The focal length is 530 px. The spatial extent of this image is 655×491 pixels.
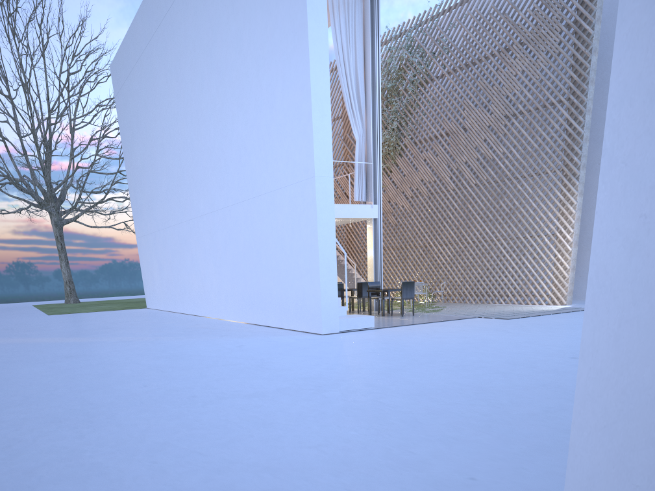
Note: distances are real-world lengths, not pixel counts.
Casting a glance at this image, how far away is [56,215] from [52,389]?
13.8 metres

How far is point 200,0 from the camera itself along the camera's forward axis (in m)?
7.54

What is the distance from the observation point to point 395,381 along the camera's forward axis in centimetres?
290

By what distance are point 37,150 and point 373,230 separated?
1097 centimetres

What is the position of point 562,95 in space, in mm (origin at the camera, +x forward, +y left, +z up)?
(7899, -2938, 1724)

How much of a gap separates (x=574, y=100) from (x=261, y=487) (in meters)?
7.40

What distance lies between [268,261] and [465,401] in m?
4.16

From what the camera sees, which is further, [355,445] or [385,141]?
[385,141]

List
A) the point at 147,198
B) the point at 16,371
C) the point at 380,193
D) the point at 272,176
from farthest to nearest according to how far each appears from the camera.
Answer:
the point at 147,198 > the point at 380,193 > the point at 272,176 > the point at 16,371

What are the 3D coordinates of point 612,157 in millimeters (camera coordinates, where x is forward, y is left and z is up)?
(687, -322, 91)

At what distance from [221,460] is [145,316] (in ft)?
26.2

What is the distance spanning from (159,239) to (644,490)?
1030 centimetres

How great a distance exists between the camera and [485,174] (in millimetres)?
8687

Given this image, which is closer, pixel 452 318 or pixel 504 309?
pixel 452 318

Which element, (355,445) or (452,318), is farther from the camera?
(452,318)

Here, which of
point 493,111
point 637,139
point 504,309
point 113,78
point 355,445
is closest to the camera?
point 637,139

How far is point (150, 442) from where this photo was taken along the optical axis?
195 centimetres

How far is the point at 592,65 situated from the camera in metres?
7.69

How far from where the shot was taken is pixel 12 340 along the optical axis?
20.3 feet

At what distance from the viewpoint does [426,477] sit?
1.47 m

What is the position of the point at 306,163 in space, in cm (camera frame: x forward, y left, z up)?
(548, 19, 67)

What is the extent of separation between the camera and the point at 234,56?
268 inches

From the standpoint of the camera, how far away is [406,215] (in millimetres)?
9979
